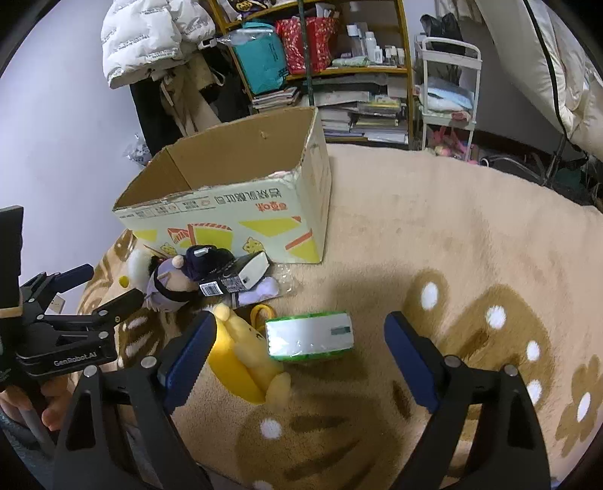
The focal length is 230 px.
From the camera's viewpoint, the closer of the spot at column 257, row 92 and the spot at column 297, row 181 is the spot at column 297, row 181.
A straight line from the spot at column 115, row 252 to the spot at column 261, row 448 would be 456 mm long.
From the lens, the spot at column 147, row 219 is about 219 mm away.
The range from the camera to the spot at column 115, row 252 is 378 mm.
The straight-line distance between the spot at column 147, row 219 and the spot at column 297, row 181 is 180 mm.
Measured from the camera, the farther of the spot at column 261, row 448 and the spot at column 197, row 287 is the spot at column 197, row 287.
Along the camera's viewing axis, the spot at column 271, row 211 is 187 mm out.
